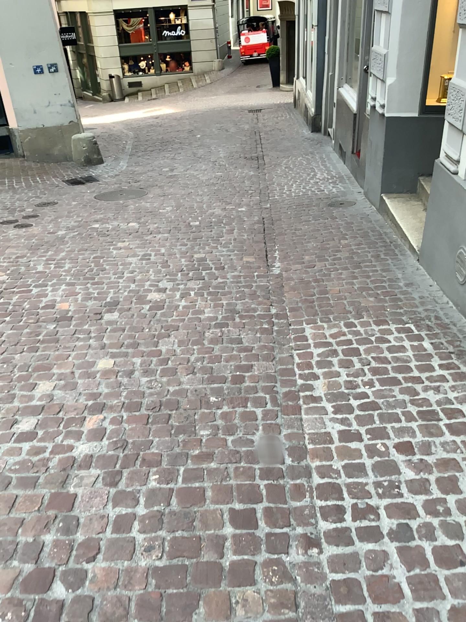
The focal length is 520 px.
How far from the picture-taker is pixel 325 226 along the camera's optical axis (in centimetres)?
499

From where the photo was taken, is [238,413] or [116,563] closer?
[116,563]

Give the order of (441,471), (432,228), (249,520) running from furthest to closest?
(432,228), (441,471), (249,520)

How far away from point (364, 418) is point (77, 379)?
4.89ft

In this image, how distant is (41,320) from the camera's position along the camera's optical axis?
3480mm

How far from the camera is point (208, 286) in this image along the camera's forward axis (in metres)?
3.90

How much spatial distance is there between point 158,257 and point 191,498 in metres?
2.86

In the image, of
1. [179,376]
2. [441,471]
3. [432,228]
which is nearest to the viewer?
[441,471]

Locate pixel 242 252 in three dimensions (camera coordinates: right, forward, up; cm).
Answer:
(9, 452, 45)

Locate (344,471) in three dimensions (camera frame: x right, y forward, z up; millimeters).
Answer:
(444, 2037, -657)

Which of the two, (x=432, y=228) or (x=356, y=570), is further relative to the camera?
(x=432, y=228)

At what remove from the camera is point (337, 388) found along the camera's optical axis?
8.41 feet

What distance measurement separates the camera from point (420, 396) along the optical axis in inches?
96.0

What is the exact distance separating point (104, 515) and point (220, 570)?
495 mm

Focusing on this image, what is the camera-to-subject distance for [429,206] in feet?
12.2

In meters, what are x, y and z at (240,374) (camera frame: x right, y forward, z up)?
(0.04, 2.75, -0.37)

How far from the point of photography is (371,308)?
3.33 metres

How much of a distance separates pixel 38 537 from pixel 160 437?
645mm

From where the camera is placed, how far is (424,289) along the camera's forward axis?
3514 millimetres

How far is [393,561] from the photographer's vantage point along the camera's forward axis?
1658mm

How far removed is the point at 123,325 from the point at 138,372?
2.00ft

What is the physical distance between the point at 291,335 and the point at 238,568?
162cm

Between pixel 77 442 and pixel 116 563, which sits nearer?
pixel 116 563
